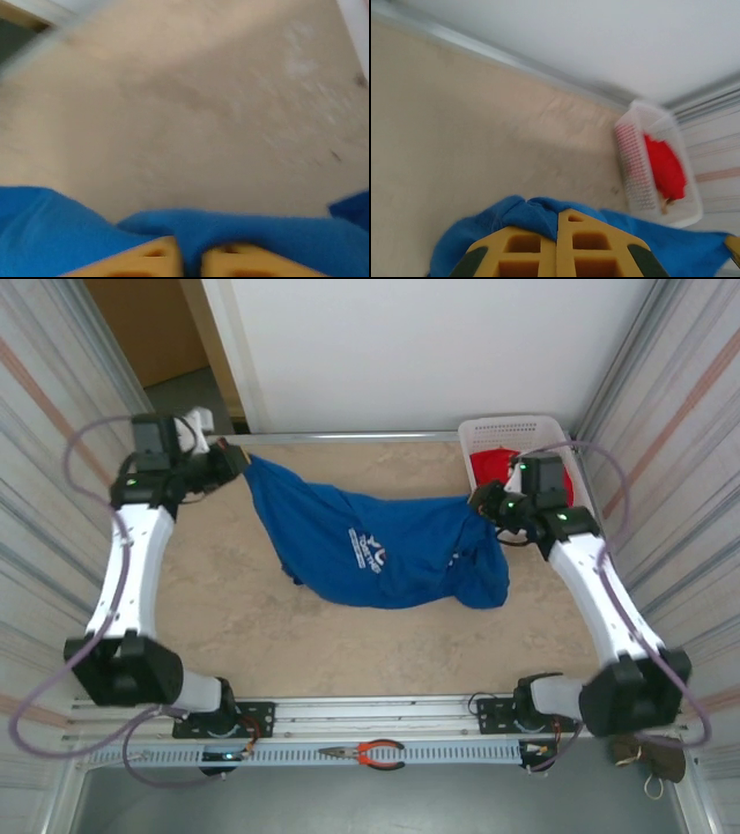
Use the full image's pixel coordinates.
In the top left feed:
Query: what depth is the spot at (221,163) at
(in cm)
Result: 37 cm
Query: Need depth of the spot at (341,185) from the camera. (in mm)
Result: 290 mm
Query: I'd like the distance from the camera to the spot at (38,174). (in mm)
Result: 615 mm
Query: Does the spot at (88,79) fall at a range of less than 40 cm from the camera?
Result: nope
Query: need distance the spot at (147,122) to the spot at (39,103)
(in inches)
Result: 12 in
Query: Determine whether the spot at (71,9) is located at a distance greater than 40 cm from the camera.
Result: yep
